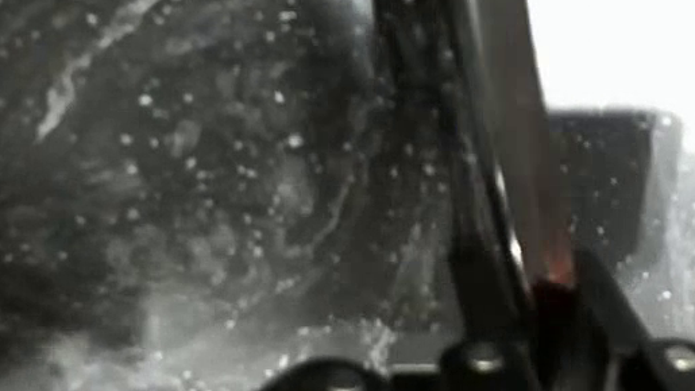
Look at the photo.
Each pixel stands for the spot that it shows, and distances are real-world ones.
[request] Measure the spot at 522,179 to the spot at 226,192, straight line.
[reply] 4.9 centimeters
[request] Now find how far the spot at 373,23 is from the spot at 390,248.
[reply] 3.9 centimeters
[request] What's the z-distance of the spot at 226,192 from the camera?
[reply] 16.5 centimeters
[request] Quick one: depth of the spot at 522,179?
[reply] 14.8 centimeters
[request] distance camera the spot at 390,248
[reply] 16.9 centimeters
